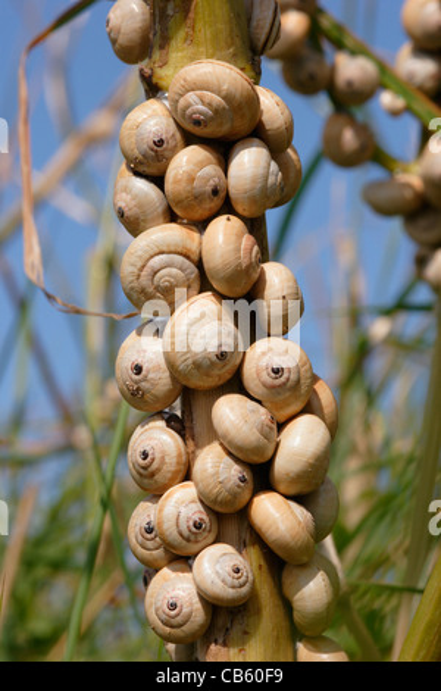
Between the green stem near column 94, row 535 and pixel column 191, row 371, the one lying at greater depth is the green stem near column 94, row 535.
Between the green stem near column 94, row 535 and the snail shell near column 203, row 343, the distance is 5.3cm.
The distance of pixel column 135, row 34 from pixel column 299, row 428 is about 7.4cm.
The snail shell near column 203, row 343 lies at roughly 20.8cm from the camera.
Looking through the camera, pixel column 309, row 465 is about 21.0cm away.
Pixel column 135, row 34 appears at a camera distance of 23.0cm.
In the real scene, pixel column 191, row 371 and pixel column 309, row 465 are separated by 2.4cm, point to point.
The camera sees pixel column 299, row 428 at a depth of 21.3cm.
